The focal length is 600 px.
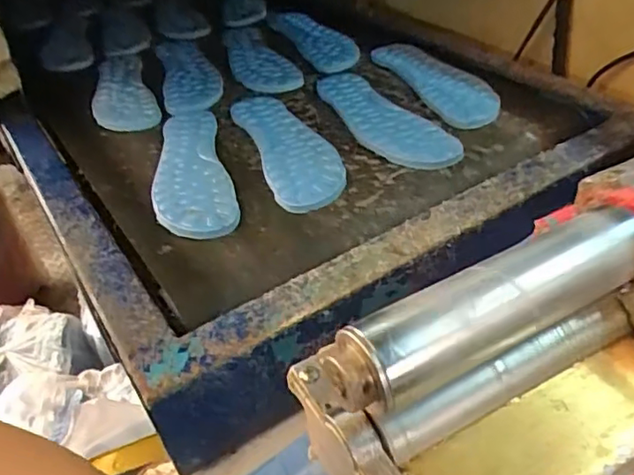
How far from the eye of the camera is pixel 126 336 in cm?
45.4

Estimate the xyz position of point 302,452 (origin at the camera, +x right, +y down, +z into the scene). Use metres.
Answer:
(-0.011, 0.165, 0.460)

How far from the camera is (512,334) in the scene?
0.260m

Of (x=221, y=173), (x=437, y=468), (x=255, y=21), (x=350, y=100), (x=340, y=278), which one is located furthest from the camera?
(x=255, y=21)

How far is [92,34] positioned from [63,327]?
56.8 cm

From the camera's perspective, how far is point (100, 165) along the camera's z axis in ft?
2.215

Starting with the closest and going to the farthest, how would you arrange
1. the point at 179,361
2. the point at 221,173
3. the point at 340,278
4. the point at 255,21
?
1. the point at 179,361
2. the point at 340,278
3. the point at 221,173
4. the point at 255,21

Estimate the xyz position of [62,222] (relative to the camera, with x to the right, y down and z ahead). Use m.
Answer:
(-0.250, -0.014, 0.588)

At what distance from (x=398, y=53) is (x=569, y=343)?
1.964 feet

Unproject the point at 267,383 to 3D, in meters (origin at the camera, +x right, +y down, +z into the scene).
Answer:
(-0.039, 0.115, 0.472)

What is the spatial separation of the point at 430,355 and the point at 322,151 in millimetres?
418

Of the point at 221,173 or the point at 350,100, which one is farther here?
the point at 350,100

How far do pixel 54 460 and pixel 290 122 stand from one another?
49.3 centimetres

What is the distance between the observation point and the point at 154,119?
73.4 cm

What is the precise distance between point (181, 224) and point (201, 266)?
55 millimetres

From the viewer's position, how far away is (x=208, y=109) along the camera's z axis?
0.731m

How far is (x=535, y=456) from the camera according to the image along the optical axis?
10.09 inches

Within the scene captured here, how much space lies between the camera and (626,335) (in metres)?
0.307

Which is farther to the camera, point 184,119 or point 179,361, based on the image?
point 184,119

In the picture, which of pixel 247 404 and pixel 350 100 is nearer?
pixel 247 404

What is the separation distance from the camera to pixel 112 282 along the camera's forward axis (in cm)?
50.8

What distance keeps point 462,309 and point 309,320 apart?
221 mm

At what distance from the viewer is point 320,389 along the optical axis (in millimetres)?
289
